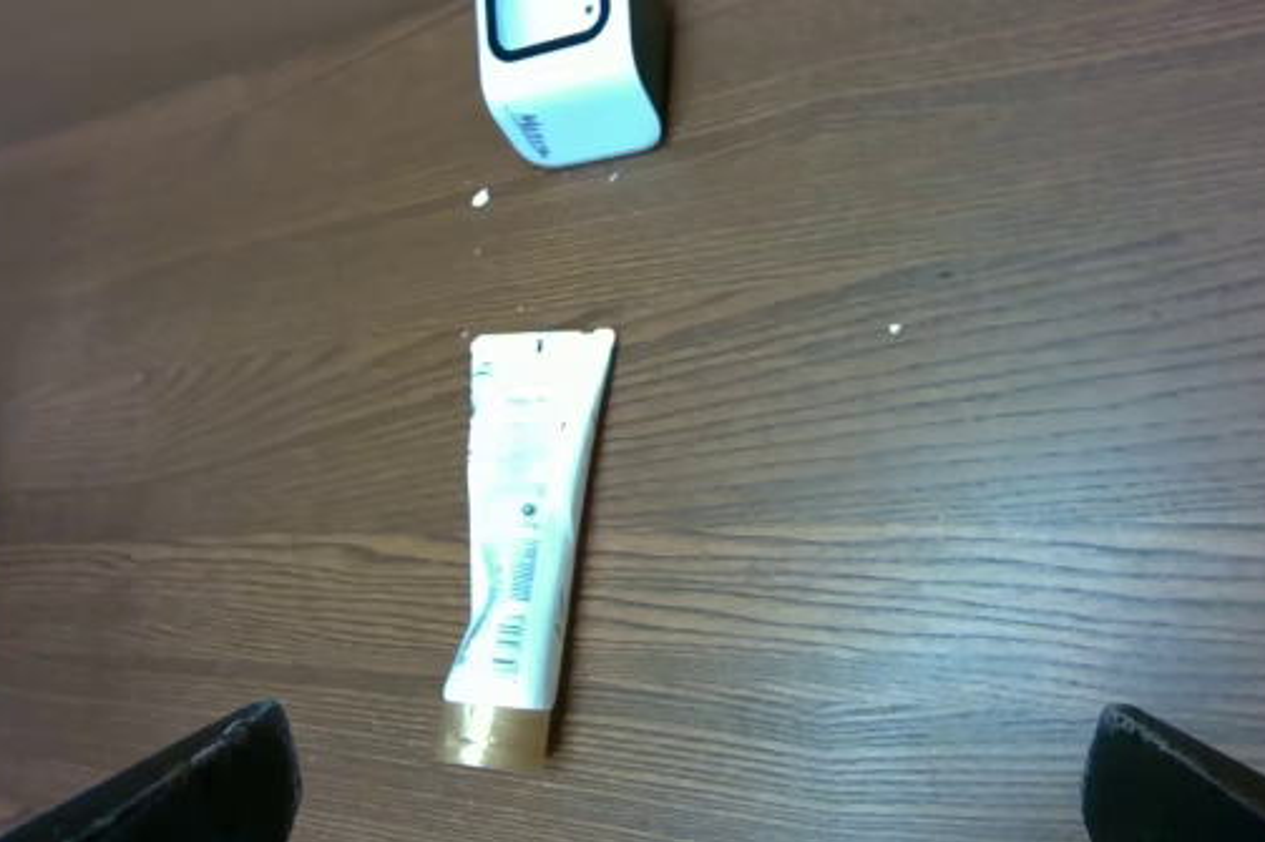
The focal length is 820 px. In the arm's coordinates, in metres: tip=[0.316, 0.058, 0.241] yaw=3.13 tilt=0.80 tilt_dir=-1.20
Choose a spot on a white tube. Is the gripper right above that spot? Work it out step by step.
White tube: at (539, 373)
Spot straight below the gripper: (919, 715)
Gap right in the image ≈ -0.175 m
Gap up in the image ≈ 0.166 m
Image right, in the arm's axes = (cos(yaw), sin(yaw)) = (cos(3.13), sin(3.13)) = (-1.000, 0.012)
Image up, in the arm's axes = (-sin(yaw), cos(yaw)) = (-0.012, -1.000)
Move = gap right × image right + gap up × image up = -0.175 × (-1.000, 0.012) + 0.166 × (-0.012, -1.000) = (0.173, -0.168) m
Goal = tip + move = (0.316, 0.058) + (0.173, -0.168) = (0.489, -0.110) m
Length of the move = √(0.173² + (-0.168)²) = 0.241 m
Lined up (within 0.02 m)? 0.241 ≥ 0.02, so no
